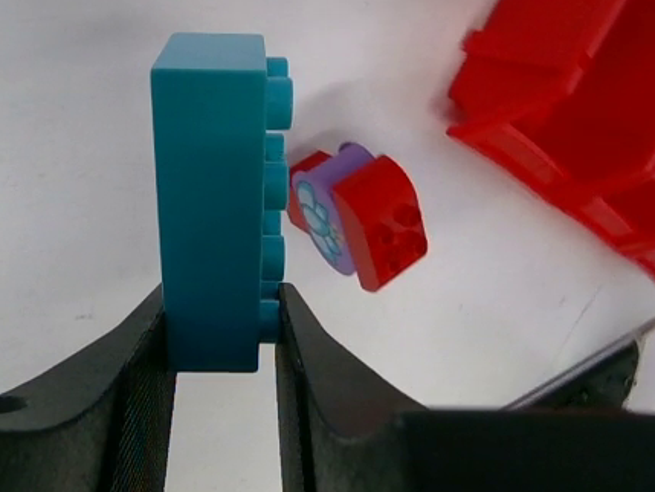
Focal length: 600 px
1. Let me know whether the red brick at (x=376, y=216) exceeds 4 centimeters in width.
Yep
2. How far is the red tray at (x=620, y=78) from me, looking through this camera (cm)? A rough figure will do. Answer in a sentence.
The camera is separated from the red tray at (x=620, y=78) by 39 centimeters.
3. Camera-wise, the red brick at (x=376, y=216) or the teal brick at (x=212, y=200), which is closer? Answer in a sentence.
Of the teal brick at (x=212, y=200) and the red brick at (x=376, y=216), the one nearer the lens is the teal brick.
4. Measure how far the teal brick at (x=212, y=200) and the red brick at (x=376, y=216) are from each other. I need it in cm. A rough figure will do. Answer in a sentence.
A string stretched from the teal brick at (x=212, y=200) to the red brick at (x=376, y=216) would measure 17 centimeters.
